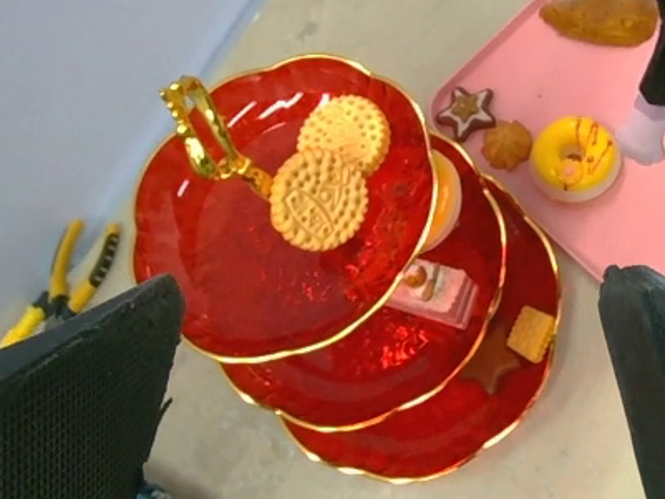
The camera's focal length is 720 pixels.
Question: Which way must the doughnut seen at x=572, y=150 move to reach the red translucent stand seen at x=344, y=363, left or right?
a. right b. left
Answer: b

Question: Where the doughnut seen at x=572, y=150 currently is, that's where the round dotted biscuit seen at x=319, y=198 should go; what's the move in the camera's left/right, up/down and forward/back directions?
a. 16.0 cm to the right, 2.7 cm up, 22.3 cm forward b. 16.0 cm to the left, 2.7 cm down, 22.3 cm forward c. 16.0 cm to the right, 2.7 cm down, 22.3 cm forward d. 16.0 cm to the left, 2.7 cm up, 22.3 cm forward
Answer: a

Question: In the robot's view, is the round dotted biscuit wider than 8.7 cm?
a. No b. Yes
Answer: a

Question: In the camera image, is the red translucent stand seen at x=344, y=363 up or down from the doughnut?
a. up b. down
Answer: b

